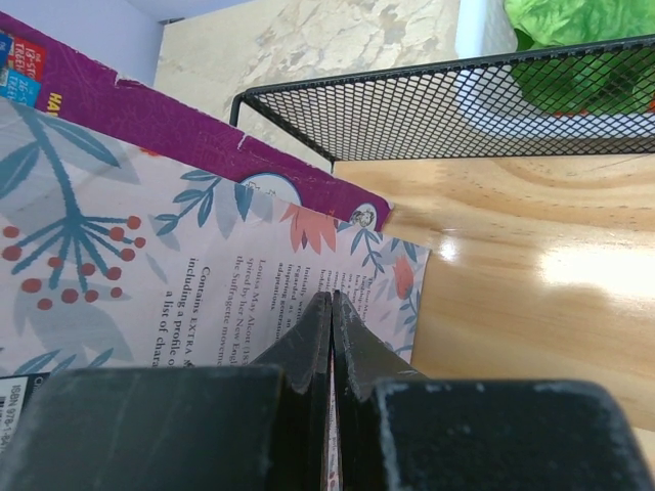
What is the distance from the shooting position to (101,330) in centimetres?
9.0

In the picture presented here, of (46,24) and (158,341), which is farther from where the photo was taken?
(46,24)

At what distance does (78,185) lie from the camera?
8.4 cm

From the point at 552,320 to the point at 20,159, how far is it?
0.648ft

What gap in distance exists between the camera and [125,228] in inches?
3.65

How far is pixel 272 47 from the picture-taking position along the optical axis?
1.665ft

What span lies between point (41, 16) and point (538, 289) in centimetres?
66.0

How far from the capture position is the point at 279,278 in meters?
0.13

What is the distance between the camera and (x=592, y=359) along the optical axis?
173 mm

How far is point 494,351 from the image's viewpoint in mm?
193

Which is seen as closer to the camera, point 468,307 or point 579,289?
point 579,289

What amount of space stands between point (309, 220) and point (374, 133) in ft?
0.28

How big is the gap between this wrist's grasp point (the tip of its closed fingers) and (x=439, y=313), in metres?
0.08

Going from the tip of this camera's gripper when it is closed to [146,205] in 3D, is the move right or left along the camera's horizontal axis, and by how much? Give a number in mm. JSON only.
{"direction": "left", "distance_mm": 44}

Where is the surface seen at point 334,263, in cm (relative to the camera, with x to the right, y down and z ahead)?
(-0.1, 0.4, 15.3)

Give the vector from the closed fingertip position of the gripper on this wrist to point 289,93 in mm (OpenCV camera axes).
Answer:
(-19, -86, 22)

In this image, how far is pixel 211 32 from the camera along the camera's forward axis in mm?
569

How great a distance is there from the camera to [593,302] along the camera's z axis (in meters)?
0.17

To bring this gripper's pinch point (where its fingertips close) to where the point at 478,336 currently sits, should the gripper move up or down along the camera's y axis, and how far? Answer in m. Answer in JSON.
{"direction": "down", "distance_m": 0.023}

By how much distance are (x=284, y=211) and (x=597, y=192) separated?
143 mm

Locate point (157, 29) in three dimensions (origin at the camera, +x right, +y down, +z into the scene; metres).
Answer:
(-0.289, -0.360, 0.643)

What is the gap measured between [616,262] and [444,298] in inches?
3.03

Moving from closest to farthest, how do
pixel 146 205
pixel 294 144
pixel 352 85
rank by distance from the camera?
1. pixel 146 205
2. pixel 352 85
3. pixel 294 144

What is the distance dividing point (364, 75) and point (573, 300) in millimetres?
133

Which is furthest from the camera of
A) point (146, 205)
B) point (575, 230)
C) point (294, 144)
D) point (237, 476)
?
point (294, 144)

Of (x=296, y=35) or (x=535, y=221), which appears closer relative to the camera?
(x=535, y=221)

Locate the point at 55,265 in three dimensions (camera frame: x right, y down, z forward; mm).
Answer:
(-58, 3, 82)
